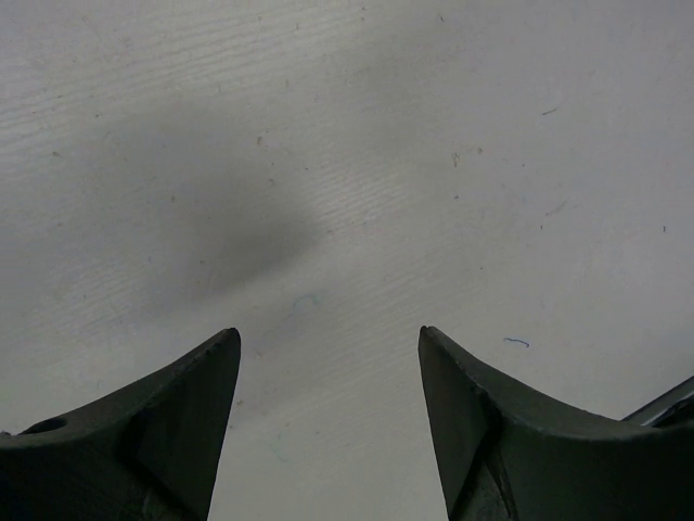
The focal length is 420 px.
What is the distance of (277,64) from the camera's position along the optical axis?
0.177m

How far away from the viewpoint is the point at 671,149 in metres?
0.272

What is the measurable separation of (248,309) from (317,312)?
3.5cm

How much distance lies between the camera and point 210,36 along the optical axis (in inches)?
6.50

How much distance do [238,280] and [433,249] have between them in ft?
0.344

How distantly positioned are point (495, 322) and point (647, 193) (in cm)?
13.6

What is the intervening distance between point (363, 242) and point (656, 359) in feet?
0.949

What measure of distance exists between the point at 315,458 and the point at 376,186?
6.47 inches

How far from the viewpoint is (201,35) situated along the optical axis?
0.164 metres

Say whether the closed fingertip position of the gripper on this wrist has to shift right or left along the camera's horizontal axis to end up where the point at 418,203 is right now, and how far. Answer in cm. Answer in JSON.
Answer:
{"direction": "right", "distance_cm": 4.1}

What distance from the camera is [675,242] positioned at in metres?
0.304

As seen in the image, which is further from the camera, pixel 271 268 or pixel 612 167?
pixel 612 167

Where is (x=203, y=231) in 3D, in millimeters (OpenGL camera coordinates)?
(-67, 14, -188)

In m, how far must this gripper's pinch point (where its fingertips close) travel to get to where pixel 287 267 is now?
0.068

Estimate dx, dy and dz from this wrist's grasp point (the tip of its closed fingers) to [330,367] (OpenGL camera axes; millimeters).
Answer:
(-5, -33, -86)

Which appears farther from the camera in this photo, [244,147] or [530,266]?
[530,266]

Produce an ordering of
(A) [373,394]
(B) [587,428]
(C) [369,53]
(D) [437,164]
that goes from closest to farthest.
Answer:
1. (B) [587,428]
2. (C) [369,53]
3. (D) [437,164]
4. (A) [373,394]

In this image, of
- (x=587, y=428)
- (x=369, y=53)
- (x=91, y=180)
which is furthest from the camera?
(x=369, y=53)

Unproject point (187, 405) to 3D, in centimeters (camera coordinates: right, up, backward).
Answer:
(-3.9, -3.3, -9.8)

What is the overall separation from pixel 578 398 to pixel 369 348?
7.63 inches

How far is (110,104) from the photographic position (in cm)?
16.1

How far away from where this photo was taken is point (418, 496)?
296 millimetres

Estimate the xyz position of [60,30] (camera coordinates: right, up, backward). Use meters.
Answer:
(-0.105, 0.083, -0.149)

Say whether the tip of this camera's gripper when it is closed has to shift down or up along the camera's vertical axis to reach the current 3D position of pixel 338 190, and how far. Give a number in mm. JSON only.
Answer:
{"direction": "up", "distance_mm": 60}

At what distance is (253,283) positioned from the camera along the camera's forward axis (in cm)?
20.4

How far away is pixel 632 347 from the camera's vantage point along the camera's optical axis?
0.327 meters

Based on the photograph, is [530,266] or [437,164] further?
[530,266]
